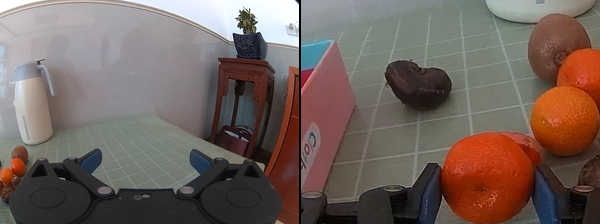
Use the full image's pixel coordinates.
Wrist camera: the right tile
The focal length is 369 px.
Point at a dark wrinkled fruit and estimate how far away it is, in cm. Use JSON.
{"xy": [418, 84], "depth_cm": 25.1}
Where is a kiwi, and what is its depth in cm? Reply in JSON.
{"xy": [557, 45], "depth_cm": 24.4}
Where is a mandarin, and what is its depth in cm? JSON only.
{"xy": [487, 178], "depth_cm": 12.1}
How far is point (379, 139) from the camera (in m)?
0.24
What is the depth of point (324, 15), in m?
0.47
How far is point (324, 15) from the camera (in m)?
0.47
